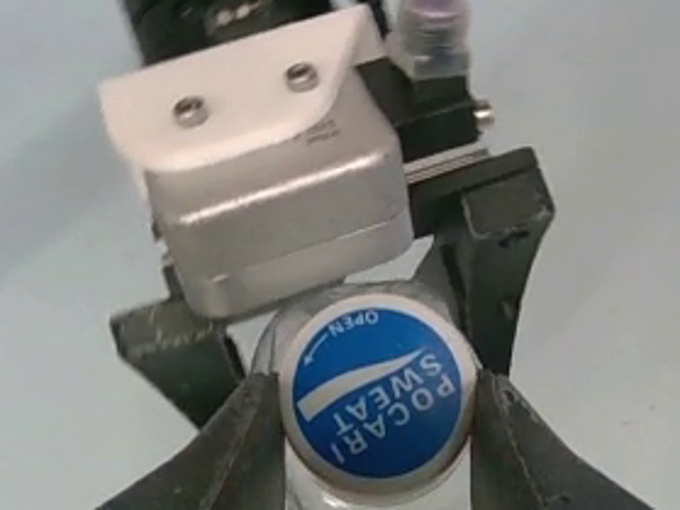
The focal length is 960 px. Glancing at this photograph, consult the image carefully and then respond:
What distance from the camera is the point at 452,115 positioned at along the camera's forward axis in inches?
6.63

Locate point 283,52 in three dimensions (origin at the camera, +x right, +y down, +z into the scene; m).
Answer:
(-0.010, -0.034, 0.161)

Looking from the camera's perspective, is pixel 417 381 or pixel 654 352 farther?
pixel 654 352

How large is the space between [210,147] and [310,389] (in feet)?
0.146

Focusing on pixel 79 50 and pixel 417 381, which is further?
pixel 79 50

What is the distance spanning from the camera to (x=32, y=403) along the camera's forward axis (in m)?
0.503

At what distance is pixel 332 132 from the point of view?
0.493 ft

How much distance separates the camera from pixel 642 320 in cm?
49.7

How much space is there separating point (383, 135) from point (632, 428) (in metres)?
0.358

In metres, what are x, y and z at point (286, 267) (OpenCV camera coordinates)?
(-0.009, 0.002, 0.159)

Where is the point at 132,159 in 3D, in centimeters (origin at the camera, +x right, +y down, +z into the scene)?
(-3.3, -1.5, 15.0)

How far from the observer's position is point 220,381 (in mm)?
227

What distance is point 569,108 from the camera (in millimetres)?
586

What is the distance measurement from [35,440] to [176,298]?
12.63 inches

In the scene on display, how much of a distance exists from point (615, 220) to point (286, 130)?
420 mm

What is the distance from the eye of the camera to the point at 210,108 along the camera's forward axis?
0.154 m

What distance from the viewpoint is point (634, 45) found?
0.612 meters

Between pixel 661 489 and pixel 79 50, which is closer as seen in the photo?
pixel 661 489

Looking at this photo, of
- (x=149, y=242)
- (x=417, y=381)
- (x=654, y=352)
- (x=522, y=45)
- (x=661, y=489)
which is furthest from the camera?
(x=522, y=45)

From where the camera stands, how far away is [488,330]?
0.249 meters

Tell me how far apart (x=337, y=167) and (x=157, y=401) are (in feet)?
1.218

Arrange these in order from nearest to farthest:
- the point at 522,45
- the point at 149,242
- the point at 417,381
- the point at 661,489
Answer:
the point at 417,381
the point at 661,489
the point at 149,242
the point at 522,45

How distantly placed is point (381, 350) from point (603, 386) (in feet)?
1.240
